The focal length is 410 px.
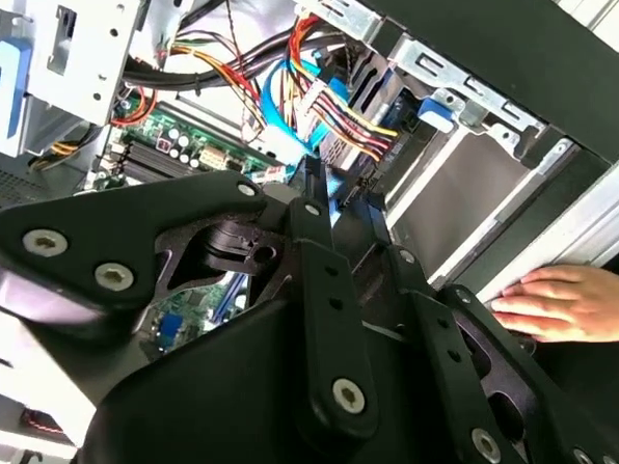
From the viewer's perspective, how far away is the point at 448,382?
7.7 centimetres

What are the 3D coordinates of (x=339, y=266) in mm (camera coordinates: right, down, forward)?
(7, 8, 96)

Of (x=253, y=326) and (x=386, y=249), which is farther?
(x=386, y=249)

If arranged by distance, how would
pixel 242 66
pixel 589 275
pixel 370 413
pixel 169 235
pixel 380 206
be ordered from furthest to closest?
pixel 589 275, pixel 242 66, pixel 380 206, pixel 169 235, pixel 370 413

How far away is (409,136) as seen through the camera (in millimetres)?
203

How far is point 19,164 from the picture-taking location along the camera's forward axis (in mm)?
342

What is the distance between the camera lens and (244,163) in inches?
14.09

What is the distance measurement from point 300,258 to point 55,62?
0.15m

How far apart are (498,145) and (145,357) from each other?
25.3 centimetres

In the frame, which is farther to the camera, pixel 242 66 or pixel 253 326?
pixel 242 66

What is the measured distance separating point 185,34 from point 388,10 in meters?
0.20

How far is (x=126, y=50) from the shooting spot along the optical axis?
17.2cm

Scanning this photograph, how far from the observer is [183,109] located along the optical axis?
0.34m

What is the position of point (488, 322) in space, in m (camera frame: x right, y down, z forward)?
(0.048, 0.024, 0.111)

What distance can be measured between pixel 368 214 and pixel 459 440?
0.279 ft

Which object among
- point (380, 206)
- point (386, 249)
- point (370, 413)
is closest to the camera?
point (370, 413)

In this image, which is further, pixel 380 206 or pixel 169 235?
pixel 380 206

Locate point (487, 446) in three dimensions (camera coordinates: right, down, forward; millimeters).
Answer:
(30, 36, 68)

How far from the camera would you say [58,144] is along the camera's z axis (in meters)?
0.30

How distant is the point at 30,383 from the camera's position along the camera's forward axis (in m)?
0.07

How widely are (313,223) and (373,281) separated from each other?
0.084 ft

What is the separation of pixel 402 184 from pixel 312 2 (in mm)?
104

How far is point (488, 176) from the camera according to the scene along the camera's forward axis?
0.26m
